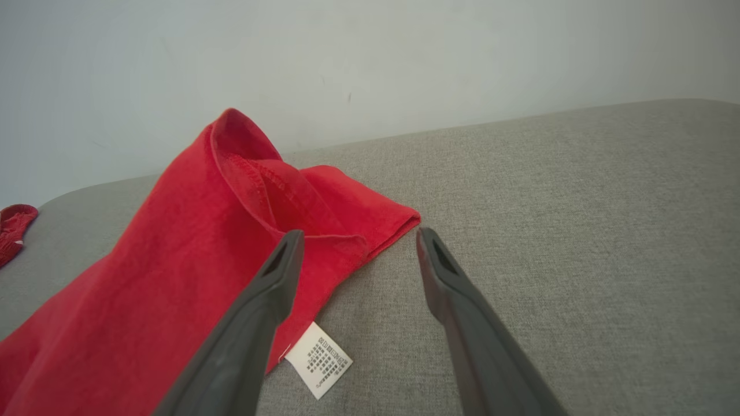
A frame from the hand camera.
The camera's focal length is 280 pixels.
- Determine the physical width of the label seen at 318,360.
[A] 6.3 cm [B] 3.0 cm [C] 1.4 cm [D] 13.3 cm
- [B] 3.0 cm
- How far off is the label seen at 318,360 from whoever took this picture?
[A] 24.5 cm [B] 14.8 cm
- [B] 14.8 cm
